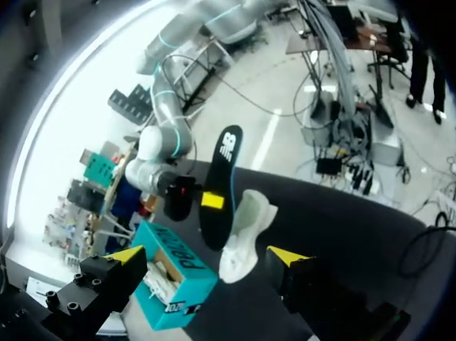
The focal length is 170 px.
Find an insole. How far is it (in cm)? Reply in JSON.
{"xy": [217, 207], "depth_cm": 32.9}
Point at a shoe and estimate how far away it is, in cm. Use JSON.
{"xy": [254, 215], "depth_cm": 44.4}
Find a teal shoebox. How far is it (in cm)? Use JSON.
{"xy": [164, 247], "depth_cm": 54.9}
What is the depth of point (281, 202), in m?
0.48
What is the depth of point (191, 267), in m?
0.50
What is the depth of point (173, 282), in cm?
61.6
